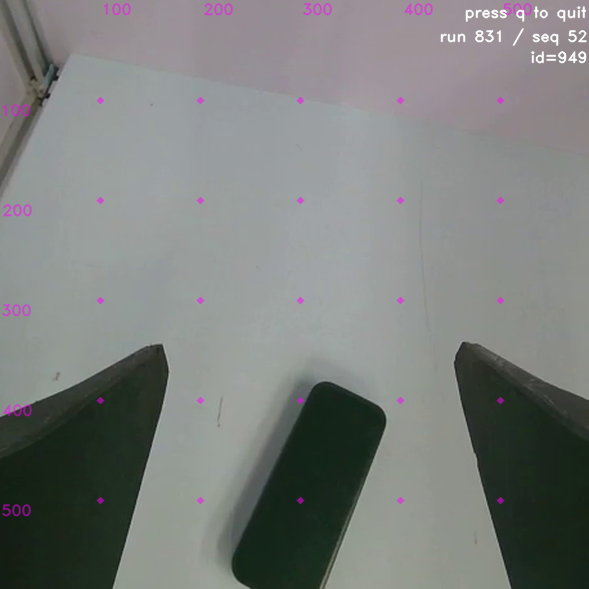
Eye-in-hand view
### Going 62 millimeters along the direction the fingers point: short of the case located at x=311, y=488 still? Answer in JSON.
{"estimate": false}

